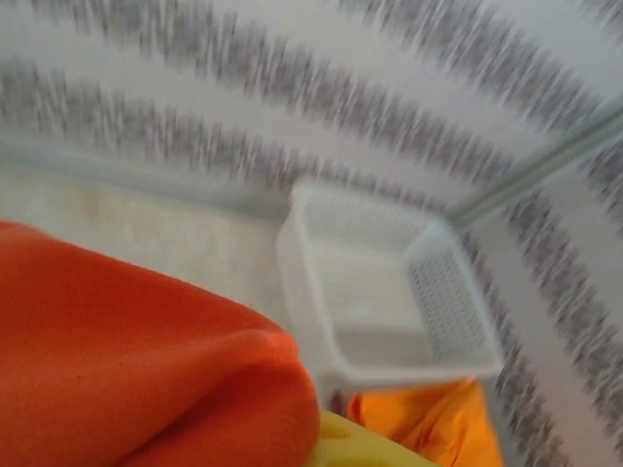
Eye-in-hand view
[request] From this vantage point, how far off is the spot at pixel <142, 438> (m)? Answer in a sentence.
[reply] The spot at pixel <142, 438> sits 0.063 metres from the camera.
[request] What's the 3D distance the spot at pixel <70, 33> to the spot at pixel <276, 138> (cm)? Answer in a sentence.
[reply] The 3D distance between the spot at pixel <70, 33> and the spot at pixel <276, 138> comes to 26.2 centimetres.
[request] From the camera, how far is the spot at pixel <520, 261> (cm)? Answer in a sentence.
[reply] The spot at pixel <520, 261> sits 79.7 centimetres from the camera.
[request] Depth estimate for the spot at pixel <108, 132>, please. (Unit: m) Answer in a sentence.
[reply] The distance between the lens and the spot at pixel <108, 132> is 0.540 metres.
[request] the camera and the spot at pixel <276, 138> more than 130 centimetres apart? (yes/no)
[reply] no
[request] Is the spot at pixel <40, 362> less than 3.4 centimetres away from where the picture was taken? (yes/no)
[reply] no
